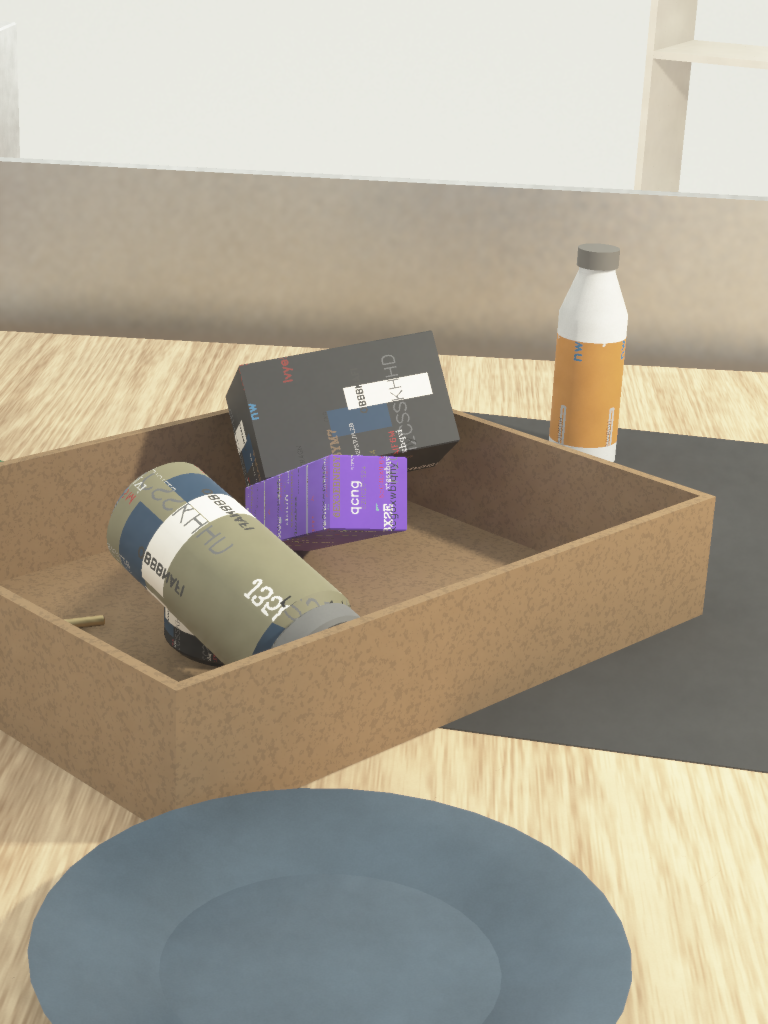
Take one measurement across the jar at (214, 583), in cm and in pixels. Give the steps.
Actual size ≈ 6.4 cm
Edges: (181, 622), (265, 527)
Apparent size = √((265 - 181)² + (622 - 527)²) = 127 px
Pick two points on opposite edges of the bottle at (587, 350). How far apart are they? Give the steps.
Actual size ≈ 4.9 cm
Edges: (556, 348), (624, 354)
Apparent size = √((624 - 556)² + (354 - 348)²) = 68 px
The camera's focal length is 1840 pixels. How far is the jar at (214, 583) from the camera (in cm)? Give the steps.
Depth = focal length · actual size / apparent size = 1840 · 6.4 / 127 = 92.7 cm
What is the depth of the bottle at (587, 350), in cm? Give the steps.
Depth = focal length · actual size / apparent size = 1840 · 4.9 / 68 = 132.6 cm
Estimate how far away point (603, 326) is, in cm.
130.4
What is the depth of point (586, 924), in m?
0.75
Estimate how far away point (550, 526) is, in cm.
116.0
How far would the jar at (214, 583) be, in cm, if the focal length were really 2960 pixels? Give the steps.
Depth = focal length · actual size / apparent size = 2960 · 6.4 / 127 = 149.2 cm
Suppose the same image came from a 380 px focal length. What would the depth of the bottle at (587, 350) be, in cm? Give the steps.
Depth = focal length · actual size / apparent size = 380 · 4.9 / 68 = 27.4 cm
